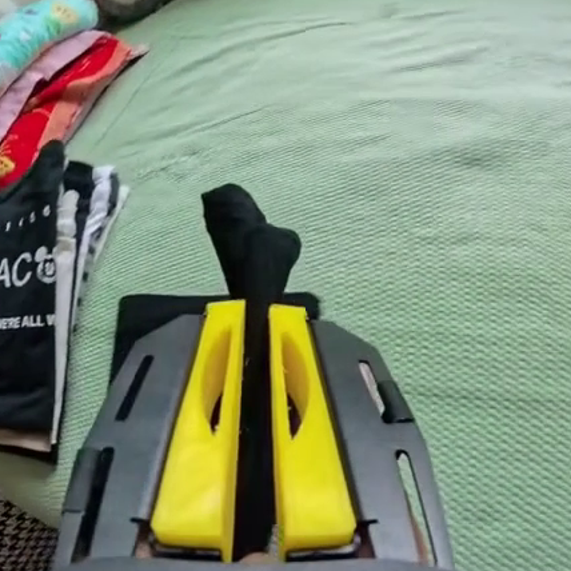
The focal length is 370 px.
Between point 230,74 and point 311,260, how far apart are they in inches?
18.12

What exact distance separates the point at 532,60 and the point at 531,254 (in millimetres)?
423

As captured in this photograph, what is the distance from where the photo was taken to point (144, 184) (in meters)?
0.500

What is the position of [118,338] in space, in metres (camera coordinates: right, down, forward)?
(-0.177, 0.053, 0.369)

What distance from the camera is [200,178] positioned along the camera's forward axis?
1.550ft

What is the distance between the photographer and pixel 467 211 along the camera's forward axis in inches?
14.12

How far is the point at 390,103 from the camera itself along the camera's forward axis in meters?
0.472

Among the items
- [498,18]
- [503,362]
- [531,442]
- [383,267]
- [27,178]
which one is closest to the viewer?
[531,442]

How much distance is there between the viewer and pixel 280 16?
2.440 feet

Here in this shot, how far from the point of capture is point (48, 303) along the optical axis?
13.72 inches

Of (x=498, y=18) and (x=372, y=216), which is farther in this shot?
(x=498, y=18)

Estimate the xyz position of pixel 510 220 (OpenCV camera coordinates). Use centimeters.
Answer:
(22.6, -6.9, 33.9)

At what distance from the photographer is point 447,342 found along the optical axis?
297mm

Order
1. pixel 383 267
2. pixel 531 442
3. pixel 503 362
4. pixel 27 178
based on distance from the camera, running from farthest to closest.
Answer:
pixel 27 178, pixel 383 267, pixel 503 362, pixel 531 442

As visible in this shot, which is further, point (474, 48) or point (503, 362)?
point (474, 48)

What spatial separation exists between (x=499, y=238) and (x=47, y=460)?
53.1cm

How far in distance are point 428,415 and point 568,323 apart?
151 mm

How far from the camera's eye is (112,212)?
469 mm

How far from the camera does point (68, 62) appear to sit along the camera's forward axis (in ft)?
2.267

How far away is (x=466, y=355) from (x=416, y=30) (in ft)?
2.092

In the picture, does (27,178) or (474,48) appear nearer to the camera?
(27,178)

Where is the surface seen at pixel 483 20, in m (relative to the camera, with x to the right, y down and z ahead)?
(0.398, -0.536, 0.591)

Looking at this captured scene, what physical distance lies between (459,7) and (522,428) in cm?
83.7
